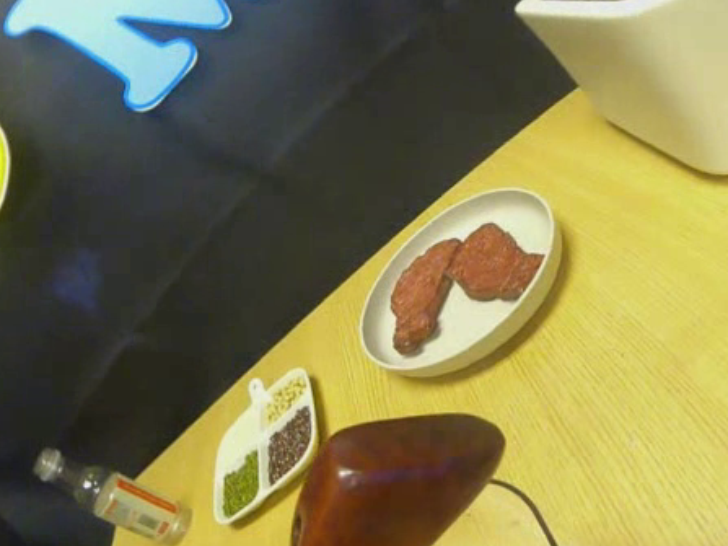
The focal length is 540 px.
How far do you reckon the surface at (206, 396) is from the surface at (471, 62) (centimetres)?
66.7
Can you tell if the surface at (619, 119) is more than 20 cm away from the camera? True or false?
True
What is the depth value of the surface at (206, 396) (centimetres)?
74.8
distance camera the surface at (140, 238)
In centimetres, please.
64.8
